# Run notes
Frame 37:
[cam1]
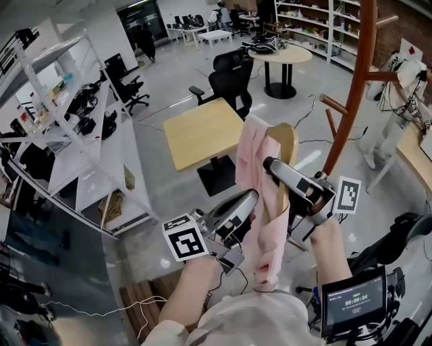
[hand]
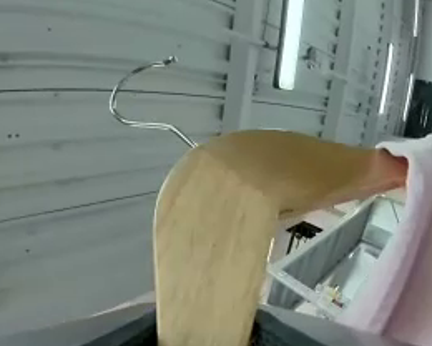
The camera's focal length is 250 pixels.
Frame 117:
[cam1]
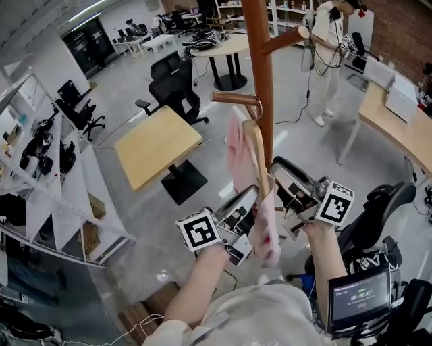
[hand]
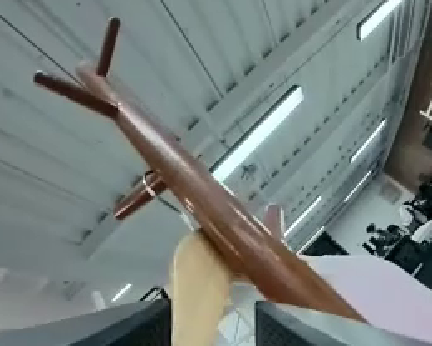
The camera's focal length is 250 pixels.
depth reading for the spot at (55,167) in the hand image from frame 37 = 1.31 metres
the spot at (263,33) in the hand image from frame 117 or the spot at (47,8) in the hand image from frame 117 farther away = the spot at (263,33) in the hand image from frame 117
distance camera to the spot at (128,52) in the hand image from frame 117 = 1.47 metres
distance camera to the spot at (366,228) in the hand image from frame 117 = 5.42 metres
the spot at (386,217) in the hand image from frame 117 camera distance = 5.34 metres
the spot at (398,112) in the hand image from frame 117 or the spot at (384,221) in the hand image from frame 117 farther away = the spot at (384,221) in the hand image from frame 117
